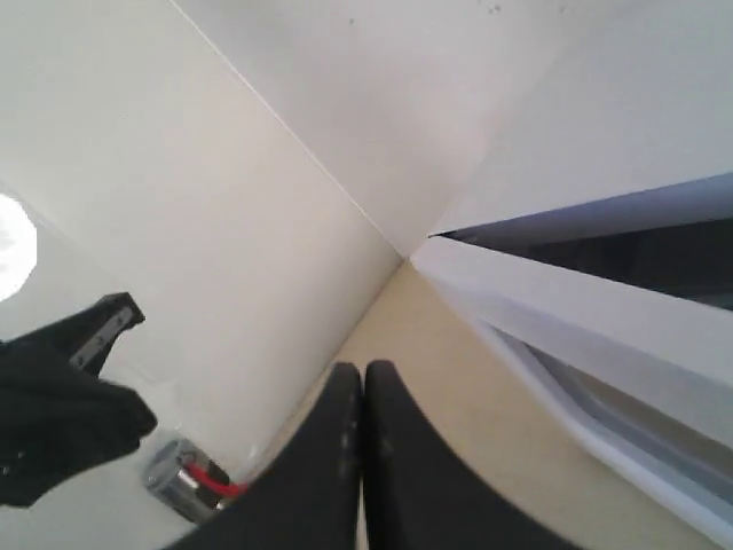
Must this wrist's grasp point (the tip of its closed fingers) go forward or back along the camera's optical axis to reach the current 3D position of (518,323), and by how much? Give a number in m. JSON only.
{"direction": "forward", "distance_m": 0.224}

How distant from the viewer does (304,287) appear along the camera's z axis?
1.116 metres

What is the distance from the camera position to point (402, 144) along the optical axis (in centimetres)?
90.0

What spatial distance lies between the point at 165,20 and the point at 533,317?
3.085 ft

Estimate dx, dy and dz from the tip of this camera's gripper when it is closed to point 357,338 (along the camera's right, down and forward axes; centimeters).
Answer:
(-1.3, 14.2, 101.5)

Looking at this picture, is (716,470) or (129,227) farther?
(129,227)

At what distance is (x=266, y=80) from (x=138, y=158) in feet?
0.848

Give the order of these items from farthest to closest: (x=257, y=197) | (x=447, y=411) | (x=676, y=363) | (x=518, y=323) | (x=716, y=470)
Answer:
(x=257, y=197)
(x=447, y=411)
(x=716, y=470)
(x=518, y=323)
(x=676, y=363)

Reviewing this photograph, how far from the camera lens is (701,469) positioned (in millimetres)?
419

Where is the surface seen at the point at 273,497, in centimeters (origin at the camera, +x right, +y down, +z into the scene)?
(-1.1, 3.0, 7.0)

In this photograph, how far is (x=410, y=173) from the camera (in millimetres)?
950

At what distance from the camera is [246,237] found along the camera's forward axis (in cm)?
106.4

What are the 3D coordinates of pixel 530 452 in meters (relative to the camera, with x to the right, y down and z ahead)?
(0.174, 0.210, 0.596)

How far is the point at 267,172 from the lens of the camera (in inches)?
42.82

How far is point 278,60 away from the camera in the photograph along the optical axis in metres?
0.921

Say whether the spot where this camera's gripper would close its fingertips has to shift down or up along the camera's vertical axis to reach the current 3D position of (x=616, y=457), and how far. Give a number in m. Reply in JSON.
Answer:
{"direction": "down", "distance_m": 0.141}

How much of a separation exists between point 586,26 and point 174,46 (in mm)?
726

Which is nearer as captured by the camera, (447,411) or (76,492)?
(447,411)

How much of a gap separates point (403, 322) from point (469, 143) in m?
0.373

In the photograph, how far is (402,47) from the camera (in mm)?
739

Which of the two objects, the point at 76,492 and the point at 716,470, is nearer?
the point at 716,470

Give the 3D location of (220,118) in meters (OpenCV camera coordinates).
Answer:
(-0.267, -0.247, 1.049)

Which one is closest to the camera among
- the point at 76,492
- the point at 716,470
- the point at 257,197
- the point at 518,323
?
the point at 518,323

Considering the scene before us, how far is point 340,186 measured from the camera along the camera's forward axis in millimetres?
1147

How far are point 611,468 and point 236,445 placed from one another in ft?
2.328

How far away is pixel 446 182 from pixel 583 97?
460mm

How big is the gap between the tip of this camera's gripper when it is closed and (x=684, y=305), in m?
0.166
